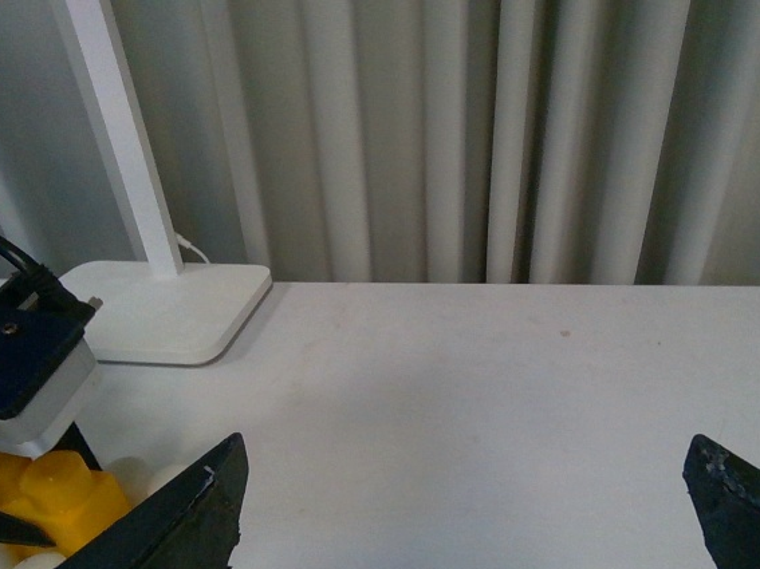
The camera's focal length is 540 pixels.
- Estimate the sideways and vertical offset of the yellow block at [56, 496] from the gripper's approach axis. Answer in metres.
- 0.161 m left, then 0.107 m down
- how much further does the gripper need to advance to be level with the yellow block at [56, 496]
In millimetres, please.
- 84 mm
